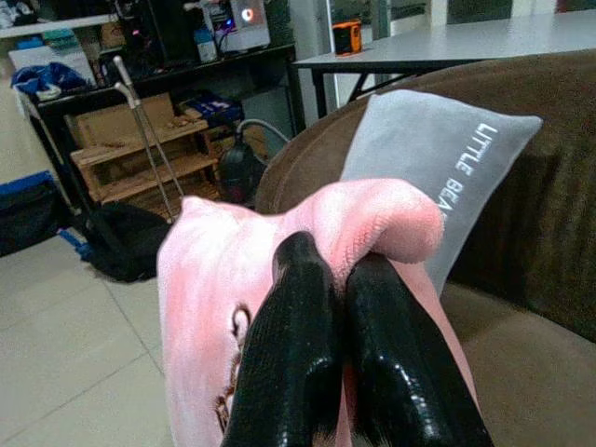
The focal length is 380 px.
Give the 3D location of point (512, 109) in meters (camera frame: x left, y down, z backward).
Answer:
(-0.331, -0.171, -0.581)

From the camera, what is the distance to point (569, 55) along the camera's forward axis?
57.0 cm

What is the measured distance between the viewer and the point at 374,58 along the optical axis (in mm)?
960

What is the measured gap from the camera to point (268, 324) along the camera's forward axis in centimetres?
6.4

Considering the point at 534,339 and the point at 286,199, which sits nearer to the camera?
the point at 534,339

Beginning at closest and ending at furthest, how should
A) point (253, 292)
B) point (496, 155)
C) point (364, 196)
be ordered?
1. point (364, 196)
2. point (253, 292)
3. point (496, 155)

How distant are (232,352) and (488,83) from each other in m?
0.644

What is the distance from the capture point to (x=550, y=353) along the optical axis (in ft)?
1.710

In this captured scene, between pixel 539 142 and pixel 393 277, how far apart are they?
59.6 centimetres

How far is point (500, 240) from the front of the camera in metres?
0.597

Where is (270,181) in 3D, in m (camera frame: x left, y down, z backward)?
(0.053, -0.073, -0.711)

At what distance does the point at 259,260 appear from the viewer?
0.459 feet

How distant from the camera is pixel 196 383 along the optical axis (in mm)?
159

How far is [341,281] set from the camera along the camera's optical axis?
0.251 feet

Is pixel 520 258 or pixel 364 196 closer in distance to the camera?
pixel 364 196

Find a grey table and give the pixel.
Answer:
(438,42)

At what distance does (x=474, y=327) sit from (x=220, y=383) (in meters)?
0.532

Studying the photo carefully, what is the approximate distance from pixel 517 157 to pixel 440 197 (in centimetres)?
16.0
